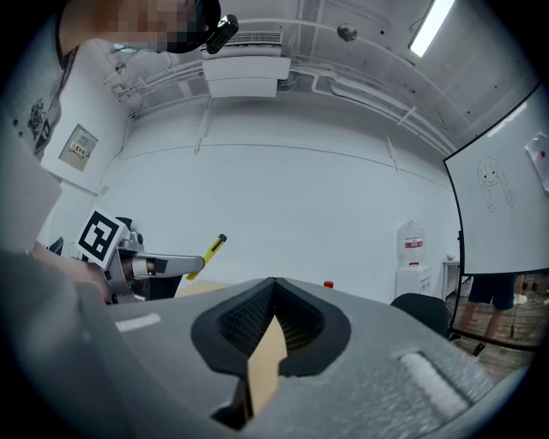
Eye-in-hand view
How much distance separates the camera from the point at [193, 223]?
105.0 cm
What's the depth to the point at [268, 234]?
105.2 cm
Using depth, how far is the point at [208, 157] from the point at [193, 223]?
70.1 cm
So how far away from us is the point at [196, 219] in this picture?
105.8 cm
